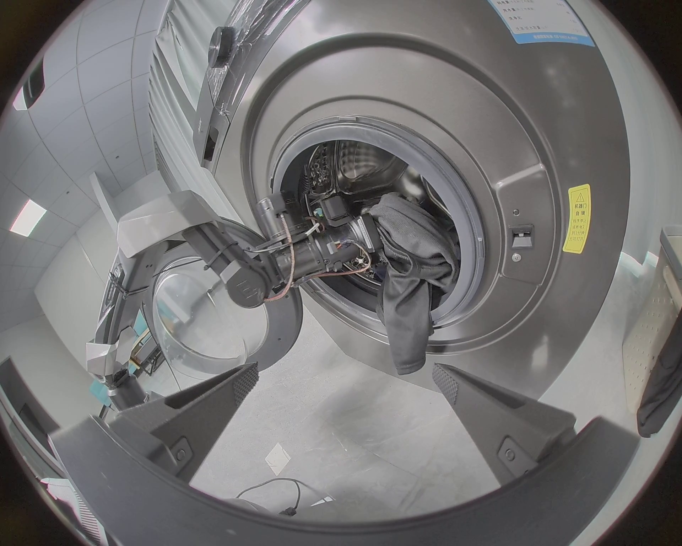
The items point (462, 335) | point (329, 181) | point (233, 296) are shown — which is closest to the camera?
point (233, 296)

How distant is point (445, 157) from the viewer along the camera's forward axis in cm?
11.6

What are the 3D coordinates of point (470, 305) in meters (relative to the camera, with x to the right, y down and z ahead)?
(0.154, 0.039, 0.192)

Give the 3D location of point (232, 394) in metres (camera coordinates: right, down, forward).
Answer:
(-0.051, 0.058, 0.070)

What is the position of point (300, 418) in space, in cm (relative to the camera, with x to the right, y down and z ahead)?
(-12.5, 45.2, 47.5)

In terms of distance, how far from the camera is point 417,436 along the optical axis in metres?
0.330

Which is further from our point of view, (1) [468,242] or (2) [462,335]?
(2) [462,335]

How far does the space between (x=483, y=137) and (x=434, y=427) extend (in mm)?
540

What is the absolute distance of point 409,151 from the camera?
0.411 ft

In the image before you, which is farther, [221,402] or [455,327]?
[455,327]

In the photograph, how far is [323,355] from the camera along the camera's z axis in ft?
2.183

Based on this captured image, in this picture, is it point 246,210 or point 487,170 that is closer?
point 487,170

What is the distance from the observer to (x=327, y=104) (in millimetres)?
136

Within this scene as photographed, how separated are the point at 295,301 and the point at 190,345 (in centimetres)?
32.6

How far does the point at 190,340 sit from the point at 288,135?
1.693ft

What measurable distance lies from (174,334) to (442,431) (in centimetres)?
70.4

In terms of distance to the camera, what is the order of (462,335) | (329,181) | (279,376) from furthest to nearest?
(279,376) > (329,181) > (462,335)

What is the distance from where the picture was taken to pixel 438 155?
0.381 ft

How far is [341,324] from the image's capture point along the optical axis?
0.463 metres

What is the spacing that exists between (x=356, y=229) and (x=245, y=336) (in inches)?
15.41

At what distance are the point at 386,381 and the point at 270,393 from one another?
435 millimetres

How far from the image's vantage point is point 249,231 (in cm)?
33.4

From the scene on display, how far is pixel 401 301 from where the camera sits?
23.3 cm
